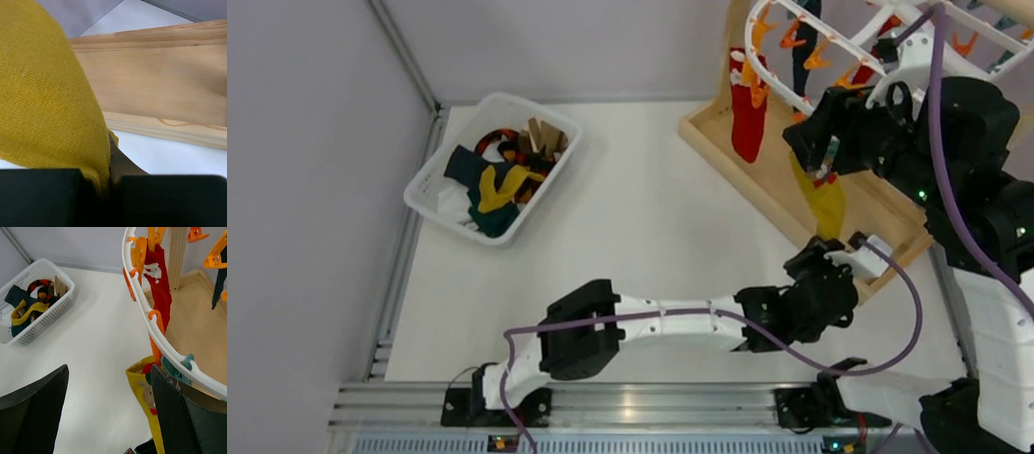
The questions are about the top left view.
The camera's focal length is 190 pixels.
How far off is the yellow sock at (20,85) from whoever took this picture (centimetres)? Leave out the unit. 6.7
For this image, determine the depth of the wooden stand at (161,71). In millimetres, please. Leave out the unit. 409
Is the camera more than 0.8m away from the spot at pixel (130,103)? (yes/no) No.
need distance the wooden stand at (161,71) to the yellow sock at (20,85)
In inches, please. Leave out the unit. 14.9
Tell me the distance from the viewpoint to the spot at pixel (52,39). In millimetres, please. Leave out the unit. 80
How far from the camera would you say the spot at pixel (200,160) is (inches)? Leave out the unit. 11.8
